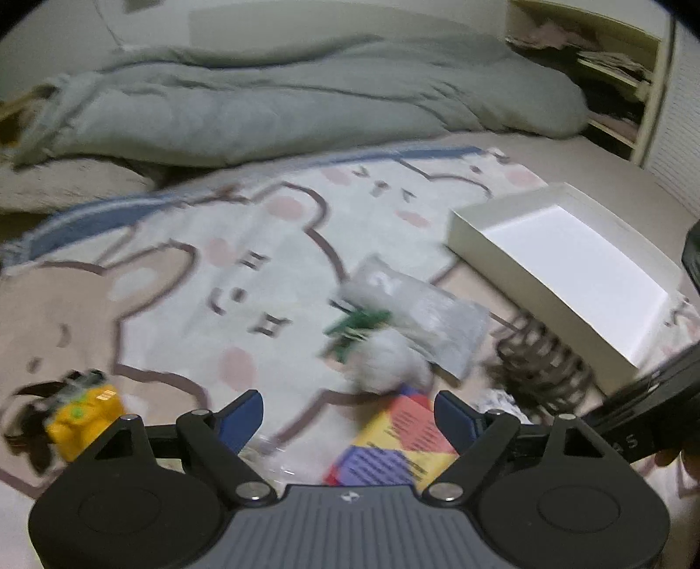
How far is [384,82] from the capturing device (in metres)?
0.633

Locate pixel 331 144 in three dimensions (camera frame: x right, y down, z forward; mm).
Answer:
(-36, -368, 615)

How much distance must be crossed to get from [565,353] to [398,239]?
0.782 ft

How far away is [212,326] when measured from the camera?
29.7cm

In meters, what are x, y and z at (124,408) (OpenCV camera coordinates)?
(-0.196, 0.077, 0.231)

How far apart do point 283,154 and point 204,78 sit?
28.7 centimetres

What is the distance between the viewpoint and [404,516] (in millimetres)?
53

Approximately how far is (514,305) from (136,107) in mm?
670

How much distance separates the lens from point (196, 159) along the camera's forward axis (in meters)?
0.515

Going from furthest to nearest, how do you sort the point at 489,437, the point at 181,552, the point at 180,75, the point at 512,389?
1. the point at 180,75
2. the point at 512,389
3. the point at 489,437
4. the point at 181,552

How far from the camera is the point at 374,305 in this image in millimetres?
299

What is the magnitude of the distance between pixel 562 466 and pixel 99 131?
65.7 cm

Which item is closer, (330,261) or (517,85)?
(330,261)

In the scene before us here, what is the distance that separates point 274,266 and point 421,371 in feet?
0.666

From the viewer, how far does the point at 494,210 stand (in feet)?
1.322

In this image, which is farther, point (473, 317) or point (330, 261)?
point (330, 261)

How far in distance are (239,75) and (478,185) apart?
0.587 m

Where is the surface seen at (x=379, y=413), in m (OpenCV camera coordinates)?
(0.023, 0.070, 0.239)

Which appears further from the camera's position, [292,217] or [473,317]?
[292,217]

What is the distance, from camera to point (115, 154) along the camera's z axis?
41.3 cm

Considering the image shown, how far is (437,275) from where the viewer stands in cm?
35.4

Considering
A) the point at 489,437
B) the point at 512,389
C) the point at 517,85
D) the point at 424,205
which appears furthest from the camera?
the point at 517,85

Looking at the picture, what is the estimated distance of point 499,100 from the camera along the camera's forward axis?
73.9cm
